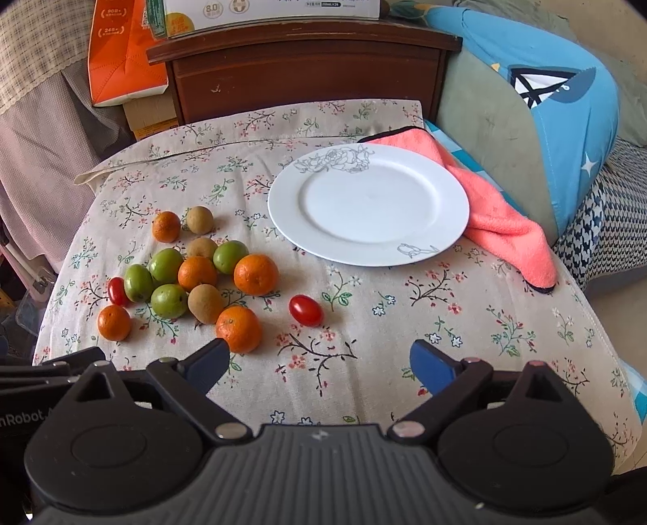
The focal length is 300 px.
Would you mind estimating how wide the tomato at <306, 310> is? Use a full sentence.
For the tomato at <306, 310>, the width is 2.7 cm.
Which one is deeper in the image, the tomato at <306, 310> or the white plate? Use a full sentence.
In this photo, of the white plate and the tomato at <306, 310>, the more distant one is the white plate.
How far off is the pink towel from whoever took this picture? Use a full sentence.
The camera is separated from the pink towel by 25.5 cm.
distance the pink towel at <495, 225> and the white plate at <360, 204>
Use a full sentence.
The straight-line distance between the pink towel at <495, 225> and the white plate at <360, 204> is 13.8 cm.
